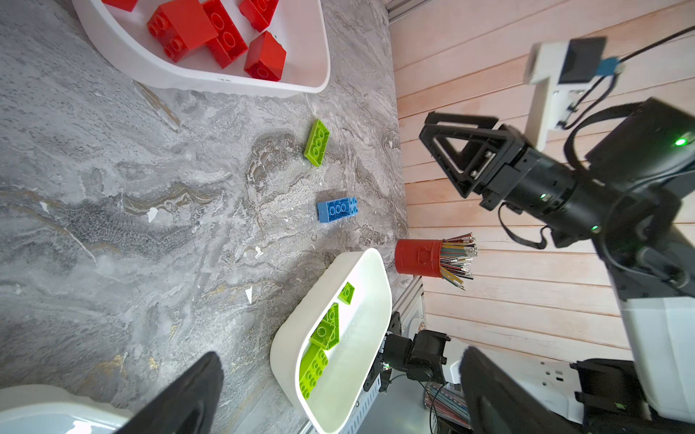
would the red pencil cup at pixel (x=416, y=252) be more than 5 centimeters across
[A] No
[B] Yes
Answer: [B]
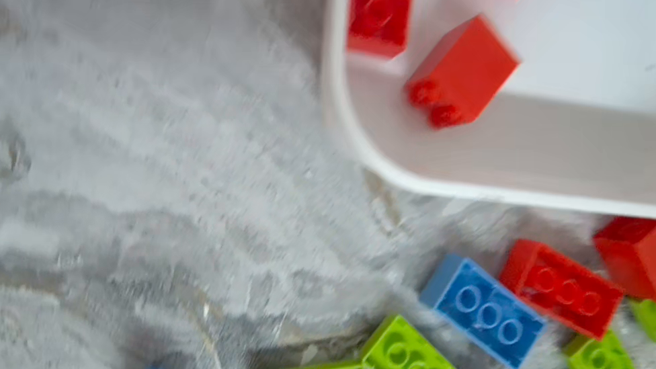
would the blue lego at pixel (x=464, y=293) be more than 8 centimeters across
[A] No
[B] Yes
Answer: [A]
